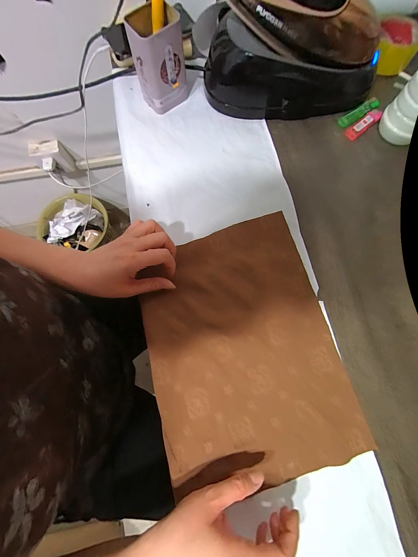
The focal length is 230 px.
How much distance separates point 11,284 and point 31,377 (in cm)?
8.9

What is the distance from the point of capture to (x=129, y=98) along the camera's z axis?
42.5 centimetres

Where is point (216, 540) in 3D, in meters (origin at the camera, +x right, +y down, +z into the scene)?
(0.007, 0.243, 0.215)

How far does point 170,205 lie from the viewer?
1.251 feet

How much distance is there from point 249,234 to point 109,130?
563 mm

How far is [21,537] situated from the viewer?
0.169m

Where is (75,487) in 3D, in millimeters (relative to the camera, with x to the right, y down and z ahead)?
(-196, 308, 342)

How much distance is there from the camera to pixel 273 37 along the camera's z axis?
13.08 inches

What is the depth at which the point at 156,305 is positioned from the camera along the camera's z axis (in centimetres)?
33.4

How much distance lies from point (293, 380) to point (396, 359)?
0.497 ft

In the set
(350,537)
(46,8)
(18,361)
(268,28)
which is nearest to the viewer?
(18,361)

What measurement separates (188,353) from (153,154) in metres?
0.337

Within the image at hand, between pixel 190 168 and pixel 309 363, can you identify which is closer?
pixel 309 363

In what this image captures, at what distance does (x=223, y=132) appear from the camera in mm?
415

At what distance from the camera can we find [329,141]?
0.414 metres

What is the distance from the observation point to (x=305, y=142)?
41.2cm

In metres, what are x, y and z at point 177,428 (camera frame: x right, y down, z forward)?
(-0.040, 0.194, 0.300)

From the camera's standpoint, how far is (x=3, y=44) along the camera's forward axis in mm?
458

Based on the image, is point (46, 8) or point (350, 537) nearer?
point (350, 537)

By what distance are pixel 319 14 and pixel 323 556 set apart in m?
0.690

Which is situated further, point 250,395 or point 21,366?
point 250,395

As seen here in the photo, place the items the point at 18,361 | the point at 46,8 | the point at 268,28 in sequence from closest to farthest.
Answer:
1. the point at 18,361
2. the point at 268,28
3. the point at 46,8

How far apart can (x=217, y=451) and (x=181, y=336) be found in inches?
5.91
